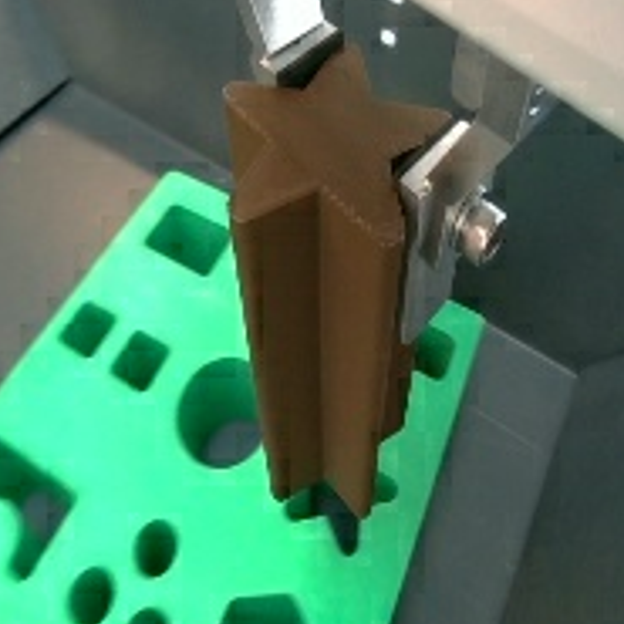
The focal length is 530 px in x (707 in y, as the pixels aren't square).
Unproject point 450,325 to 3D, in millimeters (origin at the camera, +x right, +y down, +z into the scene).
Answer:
(82, 6, 307)

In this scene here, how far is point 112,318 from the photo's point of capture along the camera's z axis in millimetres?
322

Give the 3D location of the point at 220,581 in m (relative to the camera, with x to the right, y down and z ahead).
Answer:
(-0.042, 0.094, 0.240)

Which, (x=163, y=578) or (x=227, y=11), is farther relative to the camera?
(x=227, y=11)

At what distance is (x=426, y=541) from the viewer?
0.296 metres

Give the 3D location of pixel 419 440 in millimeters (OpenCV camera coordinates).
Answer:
(57, 50, 271)

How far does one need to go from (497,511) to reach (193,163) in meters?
0.325

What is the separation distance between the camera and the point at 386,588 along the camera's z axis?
9.25 inches

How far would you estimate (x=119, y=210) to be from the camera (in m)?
0.437

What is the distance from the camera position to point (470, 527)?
29.8cm

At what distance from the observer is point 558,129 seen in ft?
0.952

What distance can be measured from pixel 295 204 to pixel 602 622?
218 millimetres

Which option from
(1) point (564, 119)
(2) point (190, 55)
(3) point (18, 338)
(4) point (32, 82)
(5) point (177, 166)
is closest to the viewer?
(1) point (564, 119)

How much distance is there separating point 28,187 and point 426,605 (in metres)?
0.400

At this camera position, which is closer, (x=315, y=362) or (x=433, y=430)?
(x=315, y=362)

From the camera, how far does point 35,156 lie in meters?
0.473

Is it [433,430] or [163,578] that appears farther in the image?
[433,430]

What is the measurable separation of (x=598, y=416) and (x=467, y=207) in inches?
9.83

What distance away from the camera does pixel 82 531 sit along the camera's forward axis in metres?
0.254

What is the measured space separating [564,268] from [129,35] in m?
0.367

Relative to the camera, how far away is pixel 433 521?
302mm

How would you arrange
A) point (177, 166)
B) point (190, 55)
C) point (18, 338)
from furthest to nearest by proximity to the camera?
1. point (177, 166)
2. point (190, 55)
3. point (18, 338)

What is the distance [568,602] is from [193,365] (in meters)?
0.216
